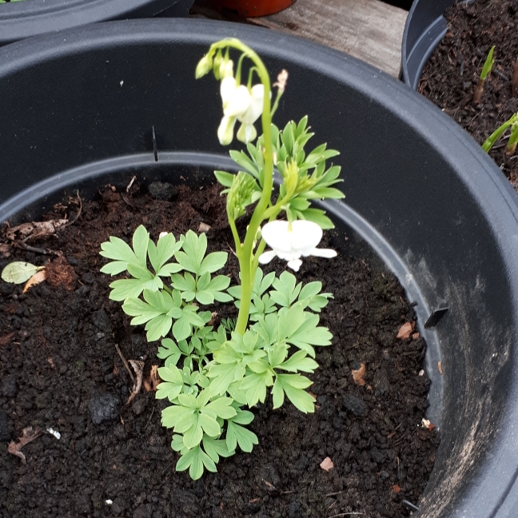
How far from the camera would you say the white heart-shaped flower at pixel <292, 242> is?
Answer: 0.346m
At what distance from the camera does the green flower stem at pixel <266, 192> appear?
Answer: 0.348m
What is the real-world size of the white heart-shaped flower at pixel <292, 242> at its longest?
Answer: 0.034m
